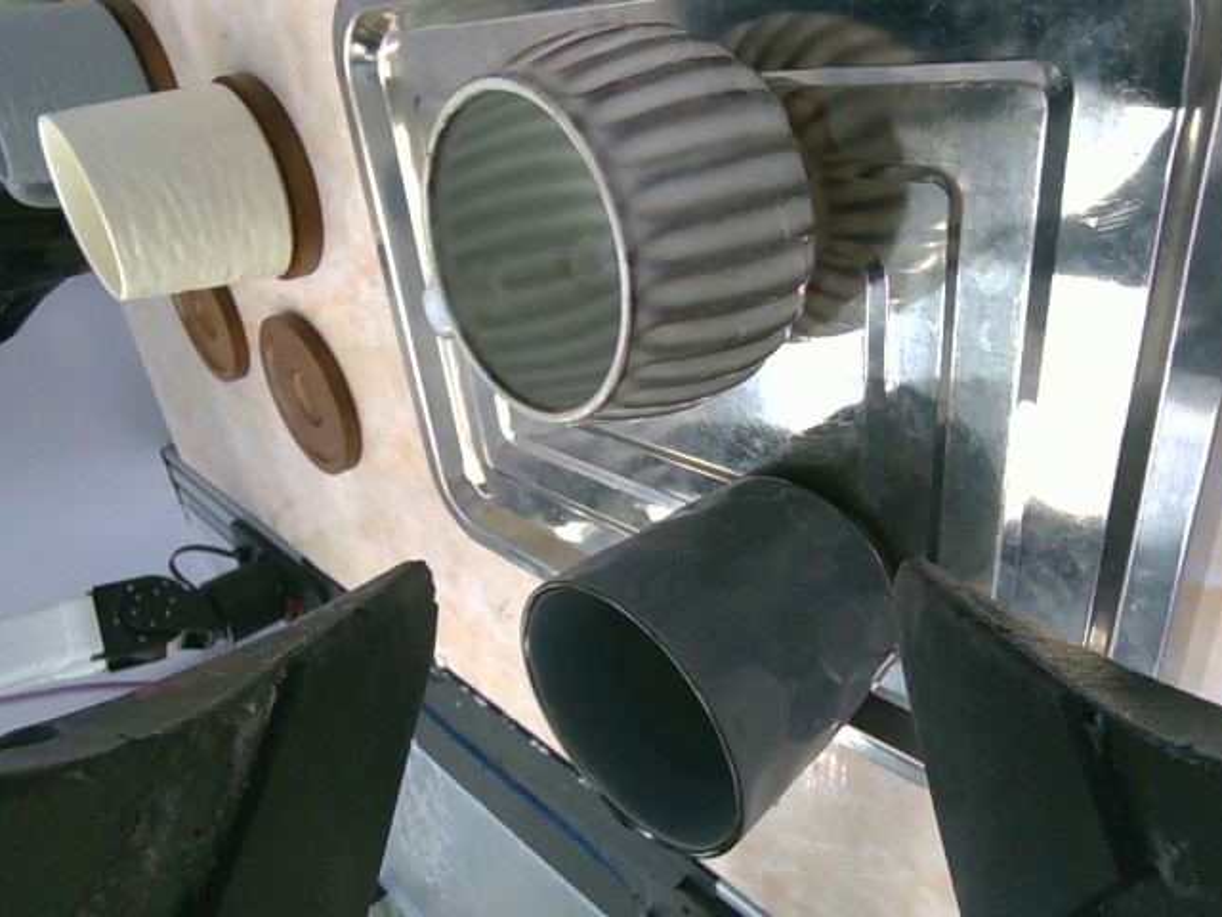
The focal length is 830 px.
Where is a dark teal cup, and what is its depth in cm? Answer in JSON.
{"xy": [716, 652], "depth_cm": 21.3}
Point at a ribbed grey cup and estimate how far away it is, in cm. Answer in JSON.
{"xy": [613, 220], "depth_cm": 17.2}
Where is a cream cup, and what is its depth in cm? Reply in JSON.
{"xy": [170, 182], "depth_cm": 39.1}
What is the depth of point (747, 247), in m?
0.192
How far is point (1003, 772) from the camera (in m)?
0.101
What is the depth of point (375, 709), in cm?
11.7
